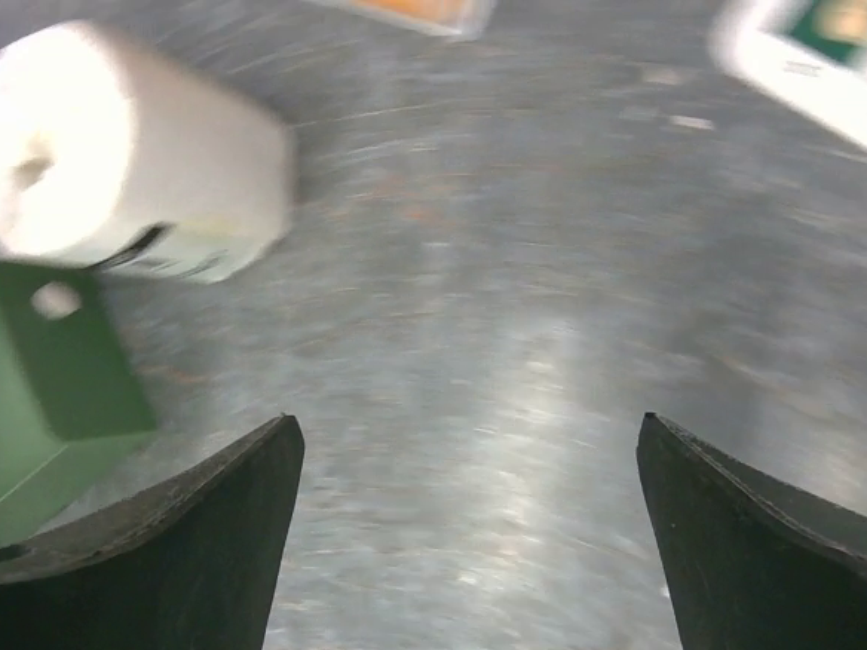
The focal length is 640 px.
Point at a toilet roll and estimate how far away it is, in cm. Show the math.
Position in the image: (126, 177)
Endpoints: (111, 270), (136, 44)
Apparent span = √((136 - 111)² + (270 - 44)²) = 227 px
Physical span ≈ 10.1 cm
Depth = focal length · physical span / apparent span = 640 · 10.1 / 227 = 28.5 cm
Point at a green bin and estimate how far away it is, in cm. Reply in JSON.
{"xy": [0, 411], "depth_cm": 45.0}
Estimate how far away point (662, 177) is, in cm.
27.7
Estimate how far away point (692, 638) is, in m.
0.116
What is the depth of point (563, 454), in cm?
29.5
